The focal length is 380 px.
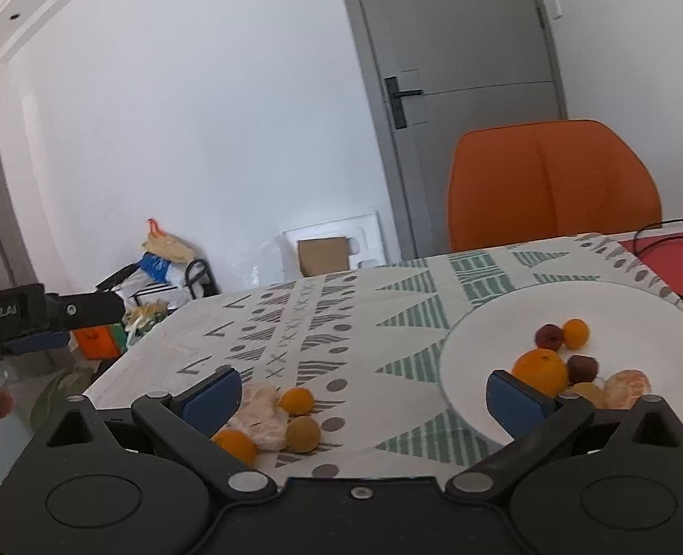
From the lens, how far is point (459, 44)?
1.375m

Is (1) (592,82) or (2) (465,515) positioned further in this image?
(1) (592,82)

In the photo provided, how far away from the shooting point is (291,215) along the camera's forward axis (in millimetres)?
1801

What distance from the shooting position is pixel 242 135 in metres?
1.688

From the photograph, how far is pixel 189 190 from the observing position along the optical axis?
1.830 meters

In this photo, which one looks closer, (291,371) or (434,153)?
(291,371)

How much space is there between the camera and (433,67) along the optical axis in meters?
1.435

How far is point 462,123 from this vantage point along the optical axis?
1.508 meters

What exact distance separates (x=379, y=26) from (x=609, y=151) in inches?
47.11

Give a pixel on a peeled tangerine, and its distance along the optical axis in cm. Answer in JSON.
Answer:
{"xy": [626, 389], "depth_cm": 18.9}

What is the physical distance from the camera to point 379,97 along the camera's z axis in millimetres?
1522

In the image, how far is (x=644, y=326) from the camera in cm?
23.3

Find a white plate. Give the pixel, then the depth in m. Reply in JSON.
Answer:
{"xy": [659, 315], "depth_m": 0.226}

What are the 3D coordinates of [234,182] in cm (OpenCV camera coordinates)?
(-52.4, -46.2, 178.3)

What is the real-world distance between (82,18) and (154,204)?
1.354 m

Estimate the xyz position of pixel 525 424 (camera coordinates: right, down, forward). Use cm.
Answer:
(5.0, 4.1, 9.1)

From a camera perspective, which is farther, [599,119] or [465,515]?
[599,119]

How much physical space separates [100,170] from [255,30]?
118.4 centimetres

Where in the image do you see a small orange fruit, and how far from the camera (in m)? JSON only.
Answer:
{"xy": [576, 333], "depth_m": 0.259}

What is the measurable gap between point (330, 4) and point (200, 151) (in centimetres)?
93.8
